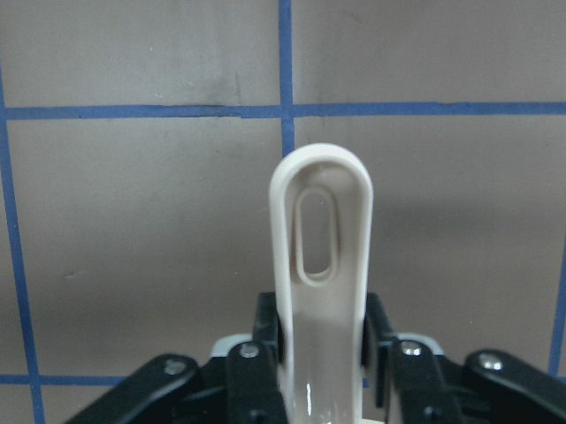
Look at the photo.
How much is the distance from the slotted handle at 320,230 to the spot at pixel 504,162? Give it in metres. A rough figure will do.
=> About 0.16 m apart.
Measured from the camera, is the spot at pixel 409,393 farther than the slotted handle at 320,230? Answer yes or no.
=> no
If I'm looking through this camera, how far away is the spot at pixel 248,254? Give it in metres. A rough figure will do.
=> Somewhere near 0.36 m.
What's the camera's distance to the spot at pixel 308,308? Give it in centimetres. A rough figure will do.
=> 15 cm, roughly.
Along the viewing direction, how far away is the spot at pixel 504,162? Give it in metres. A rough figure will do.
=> The camera is 0.34 m from the spot at pixel 504,162.
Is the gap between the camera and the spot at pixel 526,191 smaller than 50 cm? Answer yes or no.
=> yes
